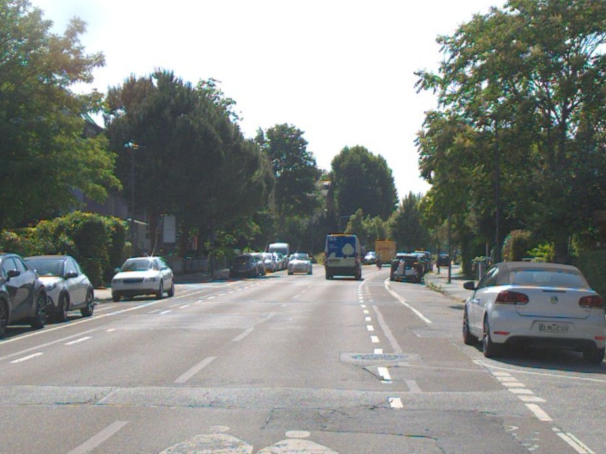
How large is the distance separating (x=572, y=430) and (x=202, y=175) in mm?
57894

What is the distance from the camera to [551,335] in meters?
15.3

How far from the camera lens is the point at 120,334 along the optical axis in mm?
20008

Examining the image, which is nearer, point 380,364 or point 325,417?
point 325,417

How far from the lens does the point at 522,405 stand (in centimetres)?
1055

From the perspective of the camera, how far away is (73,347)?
17.2 m

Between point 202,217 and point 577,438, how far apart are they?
221 ft

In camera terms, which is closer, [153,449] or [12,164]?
[153,449]

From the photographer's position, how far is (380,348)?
55.6 ft

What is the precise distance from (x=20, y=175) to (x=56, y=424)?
87.5 ft

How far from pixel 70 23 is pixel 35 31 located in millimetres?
2665

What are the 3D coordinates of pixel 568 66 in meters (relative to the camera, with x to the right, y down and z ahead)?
(8.39, -4.85, 33.94)

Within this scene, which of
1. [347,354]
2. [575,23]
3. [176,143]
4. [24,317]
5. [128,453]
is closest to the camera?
[128,453]

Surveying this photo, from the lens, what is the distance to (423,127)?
38.8m

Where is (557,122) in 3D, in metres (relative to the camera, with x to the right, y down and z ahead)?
(8.72, -3.42, 36.61)

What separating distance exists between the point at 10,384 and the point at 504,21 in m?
25.7

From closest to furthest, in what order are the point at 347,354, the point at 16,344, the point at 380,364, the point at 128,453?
the point at 128,453 → the point at 380,364 → the point at 347,354 → the point at 16,344

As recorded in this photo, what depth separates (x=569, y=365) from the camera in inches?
578

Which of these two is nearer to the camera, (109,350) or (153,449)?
(153,449)

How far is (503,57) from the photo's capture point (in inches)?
1326

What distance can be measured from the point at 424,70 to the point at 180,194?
3141cm

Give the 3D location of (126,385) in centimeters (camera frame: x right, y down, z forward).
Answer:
(-197, 169, 1175)

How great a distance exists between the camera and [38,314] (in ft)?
72.1
